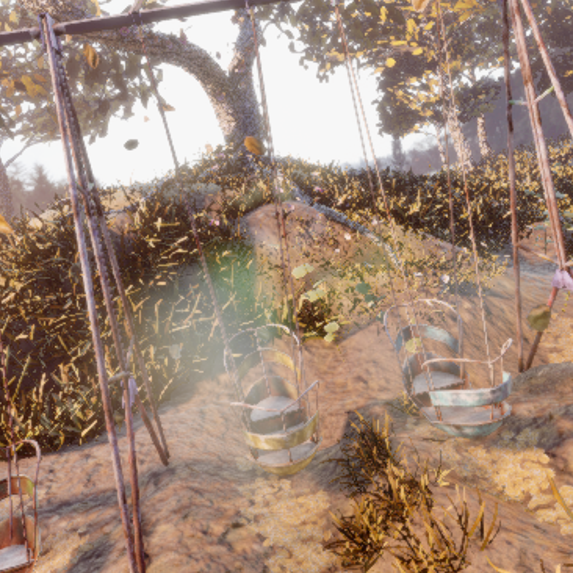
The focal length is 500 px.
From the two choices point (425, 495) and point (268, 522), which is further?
point (268, 522)

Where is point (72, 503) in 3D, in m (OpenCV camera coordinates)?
(-3.14, 3.09, 7.82)

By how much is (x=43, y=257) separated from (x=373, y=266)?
822 cm

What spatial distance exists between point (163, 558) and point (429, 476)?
3.15 metres

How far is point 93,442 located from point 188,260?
489 cm

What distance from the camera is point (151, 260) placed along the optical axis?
12096 millimetres

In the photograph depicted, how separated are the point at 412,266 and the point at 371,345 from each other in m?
2.46

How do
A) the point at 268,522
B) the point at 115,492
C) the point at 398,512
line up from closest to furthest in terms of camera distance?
the point at 398,512
the point at 268,522
the point at 115,492

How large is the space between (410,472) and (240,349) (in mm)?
5774

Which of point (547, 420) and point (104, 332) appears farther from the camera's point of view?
point (104, 332)

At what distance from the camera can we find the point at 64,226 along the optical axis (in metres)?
11.6

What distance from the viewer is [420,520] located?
5912 mm

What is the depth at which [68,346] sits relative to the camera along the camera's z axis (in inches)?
469

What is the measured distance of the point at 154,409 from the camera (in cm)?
776

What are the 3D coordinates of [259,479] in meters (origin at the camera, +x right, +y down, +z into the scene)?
(-0.41, 2.72, 7.75)

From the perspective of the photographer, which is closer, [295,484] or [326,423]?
[295,484]

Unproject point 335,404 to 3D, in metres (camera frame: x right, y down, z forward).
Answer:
(0.88, 2.06, 9.58)

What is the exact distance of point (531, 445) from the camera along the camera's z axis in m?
6.93

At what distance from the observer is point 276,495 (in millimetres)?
7299

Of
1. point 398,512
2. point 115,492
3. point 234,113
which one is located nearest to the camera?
point 398,512

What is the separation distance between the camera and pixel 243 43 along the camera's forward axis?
20.4m

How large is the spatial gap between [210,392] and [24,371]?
3.82 m

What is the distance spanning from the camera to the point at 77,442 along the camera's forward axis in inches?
373
